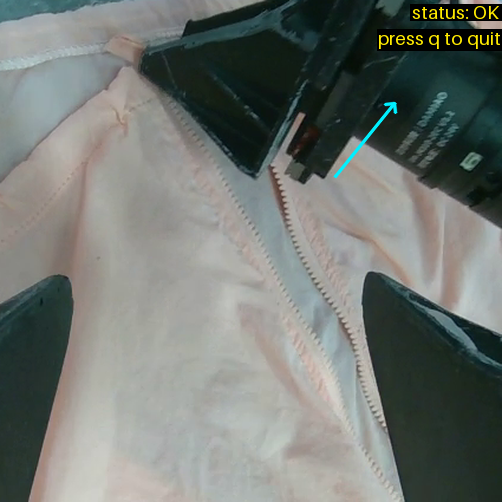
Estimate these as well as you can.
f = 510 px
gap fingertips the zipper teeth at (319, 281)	160 mm.
